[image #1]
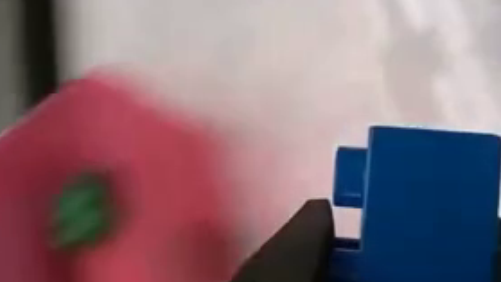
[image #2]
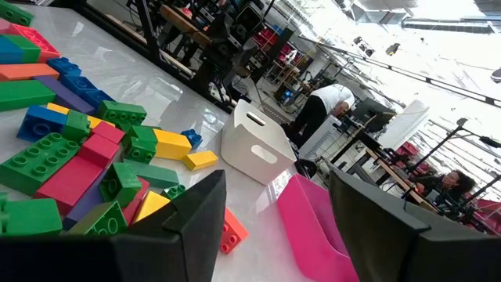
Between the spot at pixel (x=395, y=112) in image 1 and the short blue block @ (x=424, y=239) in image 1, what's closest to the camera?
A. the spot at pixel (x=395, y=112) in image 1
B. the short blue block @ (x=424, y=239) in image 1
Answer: B
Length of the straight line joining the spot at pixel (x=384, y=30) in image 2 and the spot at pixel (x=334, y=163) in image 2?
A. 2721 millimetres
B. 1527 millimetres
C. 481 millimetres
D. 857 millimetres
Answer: A
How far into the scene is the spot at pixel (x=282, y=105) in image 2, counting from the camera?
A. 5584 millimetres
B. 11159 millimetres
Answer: A
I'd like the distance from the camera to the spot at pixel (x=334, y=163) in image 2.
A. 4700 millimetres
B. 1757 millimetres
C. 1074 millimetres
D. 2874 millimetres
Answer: A
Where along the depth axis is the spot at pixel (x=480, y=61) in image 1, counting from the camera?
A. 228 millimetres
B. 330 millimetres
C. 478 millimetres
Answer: A
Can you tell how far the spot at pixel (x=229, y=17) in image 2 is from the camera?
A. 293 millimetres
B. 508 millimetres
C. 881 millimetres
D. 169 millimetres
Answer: B
